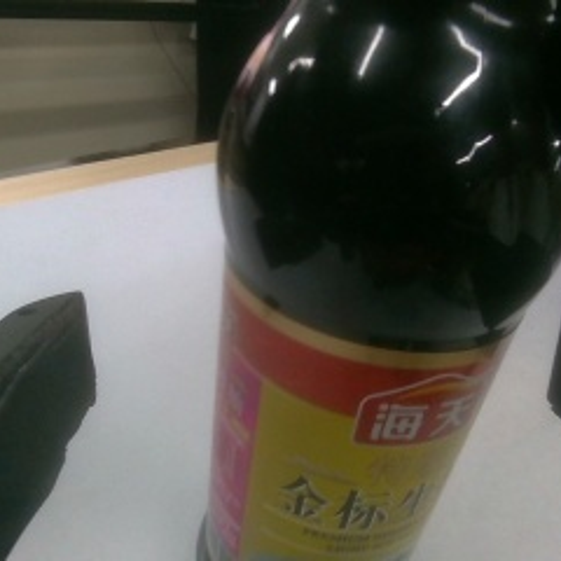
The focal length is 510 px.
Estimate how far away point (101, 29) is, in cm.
149.7
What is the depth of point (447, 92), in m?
0.065
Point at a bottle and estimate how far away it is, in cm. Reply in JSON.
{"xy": [405, 162], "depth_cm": 6.7}
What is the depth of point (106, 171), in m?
0.515
